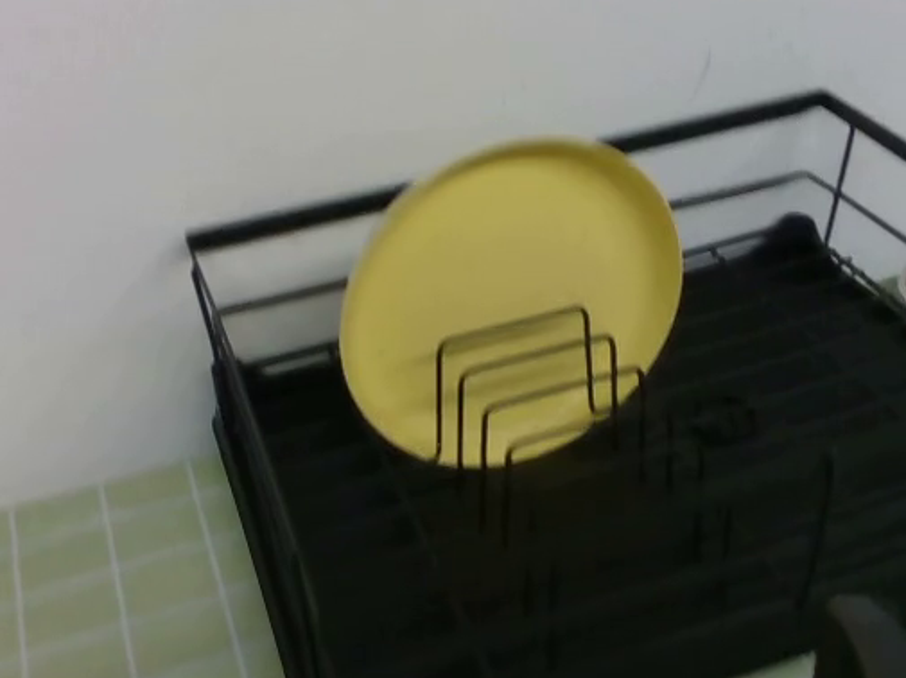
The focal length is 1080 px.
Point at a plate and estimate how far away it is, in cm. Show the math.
Pixel: (510, 277)
Opposite edges: (343, 371), (676, 237)
Span in the image = √((676 − 343)² + (371 − 237)²) = 359 px
True span ≈ 20.0 cm
Depth = focal length × true span / span in the image = 1080 × 20.0 / 359 = 60.2 cm
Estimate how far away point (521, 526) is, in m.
0.60
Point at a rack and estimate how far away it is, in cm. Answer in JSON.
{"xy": [322, 673], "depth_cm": 46.4}
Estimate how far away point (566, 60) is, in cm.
66.1
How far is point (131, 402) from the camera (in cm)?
68.7
